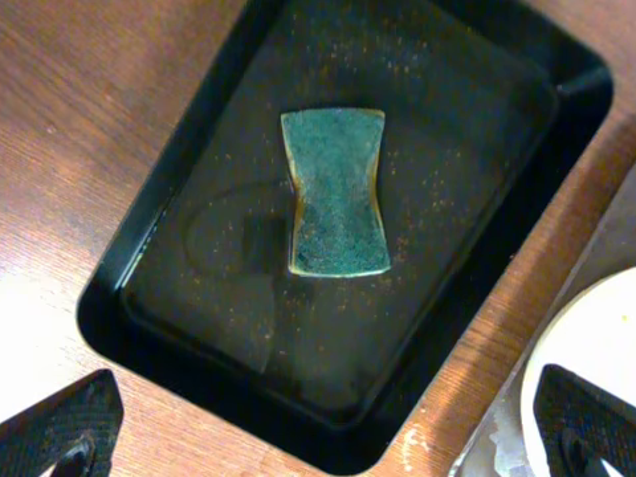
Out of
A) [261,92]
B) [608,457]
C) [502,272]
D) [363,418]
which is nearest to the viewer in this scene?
[608,457]

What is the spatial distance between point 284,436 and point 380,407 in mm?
64

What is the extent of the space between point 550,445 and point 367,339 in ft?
0.61

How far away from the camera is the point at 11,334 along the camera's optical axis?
0.27 meters

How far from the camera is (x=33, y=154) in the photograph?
25.8 centimetres

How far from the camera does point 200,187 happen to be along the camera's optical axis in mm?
260

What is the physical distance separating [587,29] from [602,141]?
0.07m

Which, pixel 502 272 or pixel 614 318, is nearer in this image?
pixel 502 272

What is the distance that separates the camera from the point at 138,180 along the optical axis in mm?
261

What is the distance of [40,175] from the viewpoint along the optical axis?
0.26m

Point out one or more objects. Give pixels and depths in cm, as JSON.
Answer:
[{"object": "black tray", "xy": [463, 146], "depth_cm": 26.0}, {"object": "green sponge", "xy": [335, 192], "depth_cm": 23.0}]

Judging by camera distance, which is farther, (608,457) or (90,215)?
(90,215)

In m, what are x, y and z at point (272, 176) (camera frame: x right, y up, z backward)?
(-0.027, 0.037, -0.260)

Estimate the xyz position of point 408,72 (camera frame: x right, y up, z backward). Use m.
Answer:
(0.054, 0.099, -0.255)

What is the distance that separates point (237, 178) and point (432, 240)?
0.12 meters

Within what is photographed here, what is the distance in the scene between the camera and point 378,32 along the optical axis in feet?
0.82

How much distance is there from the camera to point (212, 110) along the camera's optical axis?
0.25m

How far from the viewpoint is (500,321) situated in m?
0.28
